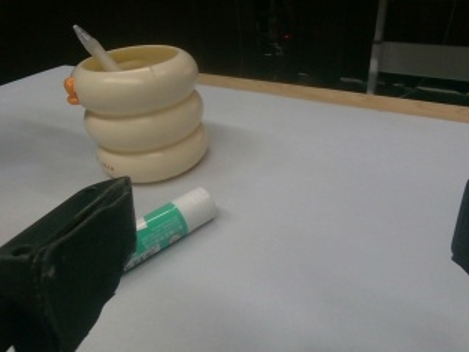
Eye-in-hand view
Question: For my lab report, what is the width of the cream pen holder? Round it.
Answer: Around 4 inches

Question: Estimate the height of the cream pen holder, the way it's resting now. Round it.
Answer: Around 4 inches

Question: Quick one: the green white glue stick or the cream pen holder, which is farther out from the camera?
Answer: The cream pen holder

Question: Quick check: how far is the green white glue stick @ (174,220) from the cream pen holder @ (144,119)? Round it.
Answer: Around 3 inches

